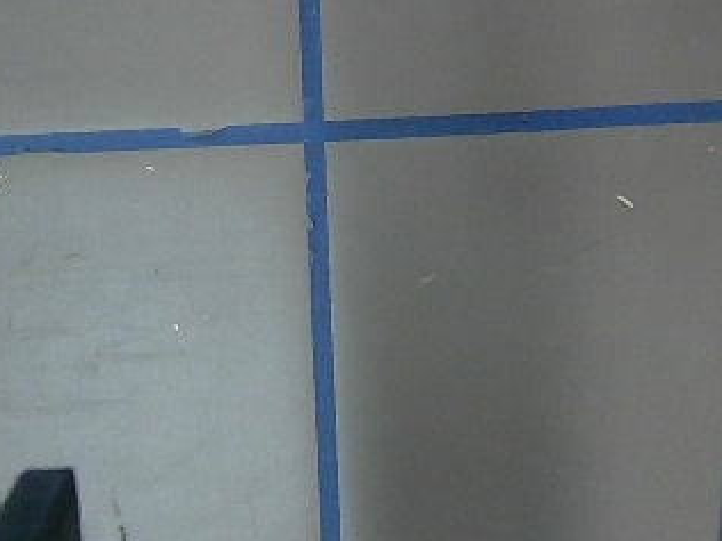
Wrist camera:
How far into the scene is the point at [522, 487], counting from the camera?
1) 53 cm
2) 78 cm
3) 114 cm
1
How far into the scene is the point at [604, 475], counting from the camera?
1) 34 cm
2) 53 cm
2
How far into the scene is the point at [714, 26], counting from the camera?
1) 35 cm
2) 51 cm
2
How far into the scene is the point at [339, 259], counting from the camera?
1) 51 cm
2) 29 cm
1
